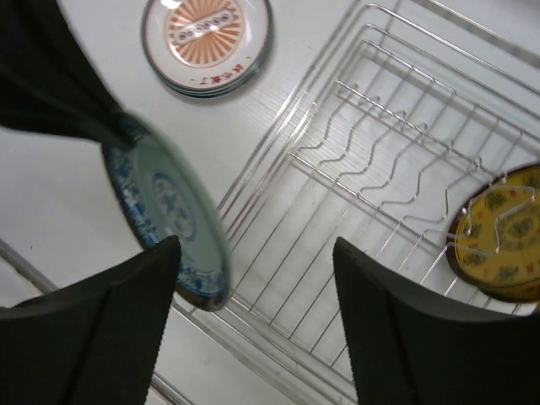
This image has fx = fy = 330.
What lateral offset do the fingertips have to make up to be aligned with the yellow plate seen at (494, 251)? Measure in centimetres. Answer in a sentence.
The sideways correction needed to align the end effector with the yellow plate seen at (494, 251) is 23.9 centimeters to the right.
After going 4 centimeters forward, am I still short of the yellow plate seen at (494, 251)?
yes
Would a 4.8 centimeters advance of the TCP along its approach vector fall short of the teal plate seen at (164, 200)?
yes
